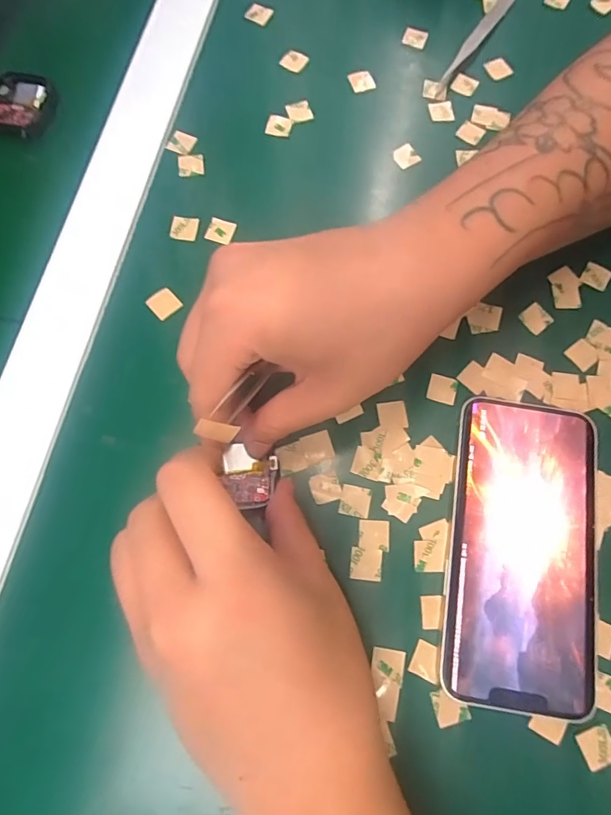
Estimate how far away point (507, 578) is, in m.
0.225
